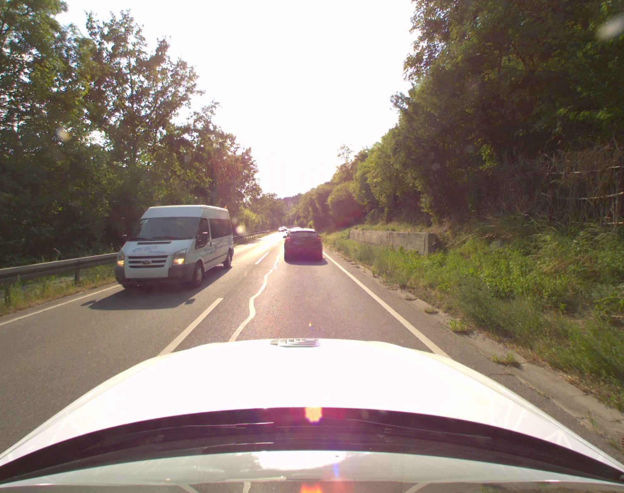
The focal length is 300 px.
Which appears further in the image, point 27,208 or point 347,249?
point 347,249

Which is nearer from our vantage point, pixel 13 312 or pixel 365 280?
pixel 13 312

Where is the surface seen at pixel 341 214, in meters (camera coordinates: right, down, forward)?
(3.69, -4.21, 40.05)

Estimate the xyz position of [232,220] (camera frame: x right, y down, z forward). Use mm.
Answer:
(-3389, -1097, 12428)

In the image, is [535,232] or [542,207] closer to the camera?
[535,232]

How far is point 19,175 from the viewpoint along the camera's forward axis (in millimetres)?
10653

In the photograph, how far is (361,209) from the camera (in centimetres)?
3483

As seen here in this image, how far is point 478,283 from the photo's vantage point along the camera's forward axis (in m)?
6.49

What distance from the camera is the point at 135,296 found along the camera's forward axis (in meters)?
6.64

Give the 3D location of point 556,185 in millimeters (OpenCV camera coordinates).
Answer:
(5109, -1296, 6678)

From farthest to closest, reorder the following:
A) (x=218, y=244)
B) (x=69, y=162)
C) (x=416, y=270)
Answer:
(x=69, y=162), (x=218, y=244), (x=416, y=270)

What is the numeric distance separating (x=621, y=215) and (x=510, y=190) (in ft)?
7.14

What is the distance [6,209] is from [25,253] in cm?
261

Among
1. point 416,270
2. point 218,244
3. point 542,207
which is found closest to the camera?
point 542,207

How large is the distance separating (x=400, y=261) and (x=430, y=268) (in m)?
1.68

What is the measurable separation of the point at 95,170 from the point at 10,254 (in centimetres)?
437

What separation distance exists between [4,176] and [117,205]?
487 centimetres

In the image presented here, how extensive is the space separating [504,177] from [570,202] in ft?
8.86

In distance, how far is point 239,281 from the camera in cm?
851

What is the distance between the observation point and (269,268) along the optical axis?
11.1 meters

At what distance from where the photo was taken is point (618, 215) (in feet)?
23.1

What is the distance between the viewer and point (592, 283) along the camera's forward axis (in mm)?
5026

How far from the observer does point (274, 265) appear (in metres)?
12.0
